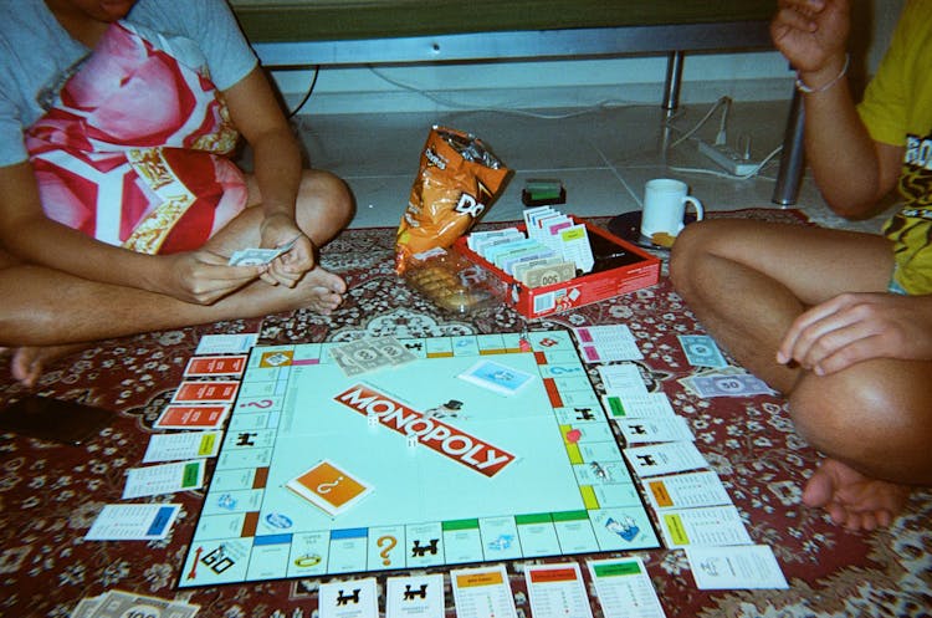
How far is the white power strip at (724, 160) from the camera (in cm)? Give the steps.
Opposite edges: (698, 142), (755, 173)
Physical size ≈ 21.3 cm
Size in the image = √((755 − 698)² + (173 − 142)²) = 65 px
Focal length ≈ 680 px
Distance = focal length × physical size / size in the image = 680 × 21.3 / 65 = 222.8 cm
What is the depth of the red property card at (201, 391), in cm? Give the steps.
Opposite edges: (175, 391), (237, 391)
Physical size ≈ 10.7 cm
Size in the image = 237 − 175 = 62 px
Distance = focal length × physical size / size in the image = 680 × 10.7 / 62 = 117.4 cm
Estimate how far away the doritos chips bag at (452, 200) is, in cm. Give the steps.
Opposite edges: (447, 127), (401, 274)
Physical size ≈ 35.5 cm
Size in the image = √((447 − 401)² + (274 − 127)²) = 154 px
Distance = focal length × physical size / size in the image = 680 × 35.5 / 154 = 156.8 cm
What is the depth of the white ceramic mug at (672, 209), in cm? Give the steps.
Opposite edges: (641, 210), (704, 209)
Physical size ≈ 15.2 cm
Size in the image = √((704 − 641)² + (210 − 209)²) = 63 px
Distance = focal length × physical size / size in the image = 680 × 15.2 / 63 = 164.1 cm
